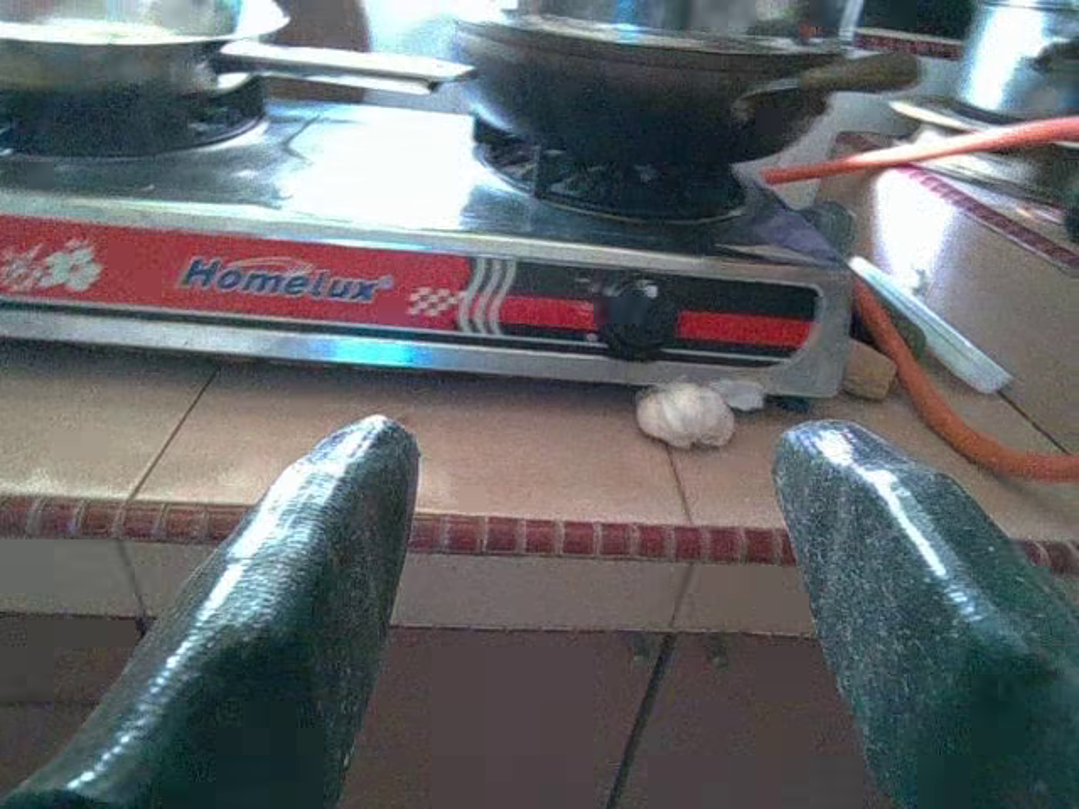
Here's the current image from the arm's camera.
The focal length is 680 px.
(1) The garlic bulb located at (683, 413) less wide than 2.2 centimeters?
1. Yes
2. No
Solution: 2
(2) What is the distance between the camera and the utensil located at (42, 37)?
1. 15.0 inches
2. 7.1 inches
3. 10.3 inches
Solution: 1
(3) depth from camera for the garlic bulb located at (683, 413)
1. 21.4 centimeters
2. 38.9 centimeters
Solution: 2
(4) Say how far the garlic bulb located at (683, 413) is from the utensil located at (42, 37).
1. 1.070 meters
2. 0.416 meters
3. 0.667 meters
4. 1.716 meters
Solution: 2
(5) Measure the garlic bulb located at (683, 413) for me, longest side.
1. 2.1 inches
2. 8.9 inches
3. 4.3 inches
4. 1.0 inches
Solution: 1
